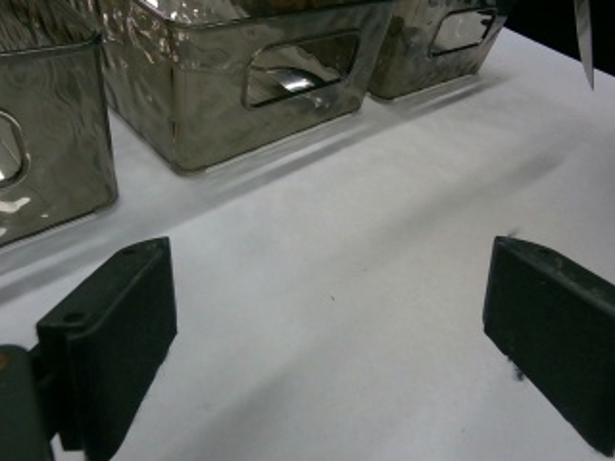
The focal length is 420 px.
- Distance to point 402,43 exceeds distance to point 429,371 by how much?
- 0.117 m
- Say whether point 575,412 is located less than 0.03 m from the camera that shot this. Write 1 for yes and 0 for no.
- 0
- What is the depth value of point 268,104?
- 0.220 m
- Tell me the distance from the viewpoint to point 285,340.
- 0.161 m
